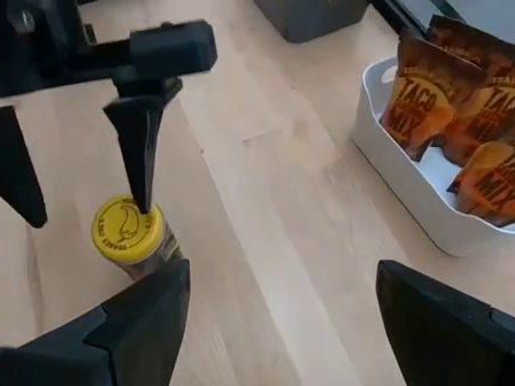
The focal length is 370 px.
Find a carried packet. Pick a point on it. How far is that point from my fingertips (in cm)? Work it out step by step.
Where the fingertips would meet: at (283, 271), depth ≈ 10.9 cm
Carried packet: at (438, 79), depth ≈ 31.1 cm
Forward = object depth - fingertip depth = 31.1 - 10.9 = 20.2 cm
Right of the fingertips ≈ 15.0 cm
Down from the fingertips ≈ -12.7 cm
Total distance = sqrt(forward^2 + right^2 + down^2) = sqrt(20.2^2 + 15.0^2 + (-12.7)^2) = 28.2 cm
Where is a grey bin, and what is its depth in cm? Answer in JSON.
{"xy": [306, 18], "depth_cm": 45.1}
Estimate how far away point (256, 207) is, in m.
0.375
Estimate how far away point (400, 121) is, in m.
0.357
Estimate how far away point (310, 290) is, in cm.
33.6
